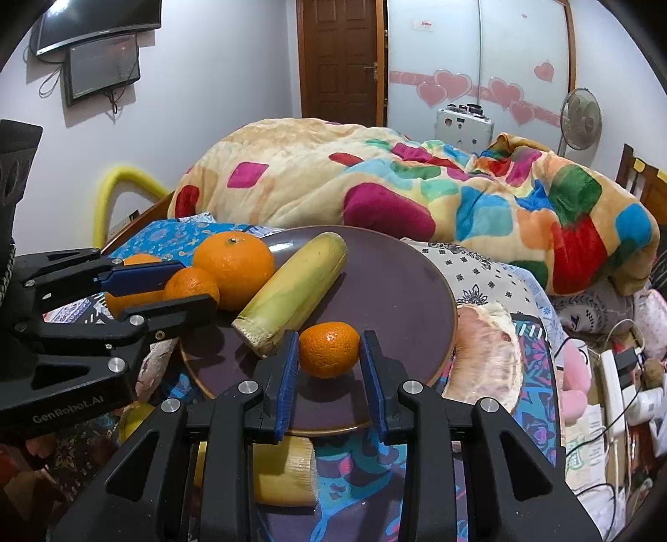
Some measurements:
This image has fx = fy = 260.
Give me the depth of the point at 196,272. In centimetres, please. 13.8 cm
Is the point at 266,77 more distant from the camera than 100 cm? Yes
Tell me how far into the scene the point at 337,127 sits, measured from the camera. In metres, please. 0.816 m
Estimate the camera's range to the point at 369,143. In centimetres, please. 71.4 cm
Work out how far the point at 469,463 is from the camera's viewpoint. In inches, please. 2.1 in
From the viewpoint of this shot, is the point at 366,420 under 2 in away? No
